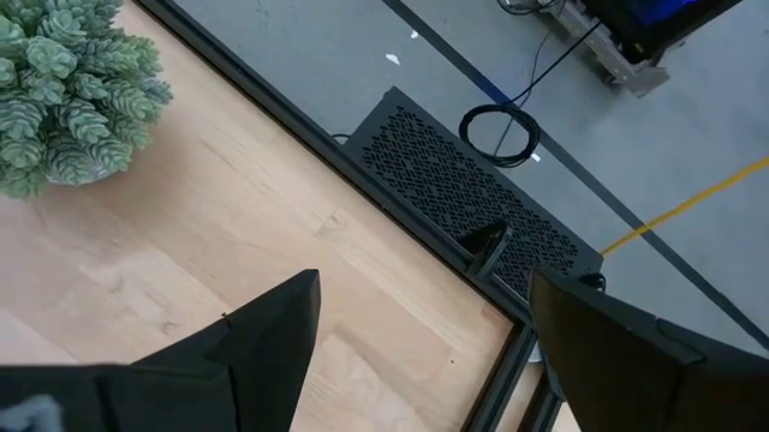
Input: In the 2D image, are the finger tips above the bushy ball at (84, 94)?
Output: No.
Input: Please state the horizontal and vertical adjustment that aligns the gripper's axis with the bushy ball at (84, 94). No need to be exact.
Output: Move 20 cm left and 4 cm up.
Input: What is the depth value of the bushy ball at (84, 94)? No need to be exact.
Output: Approximately 24 cm.
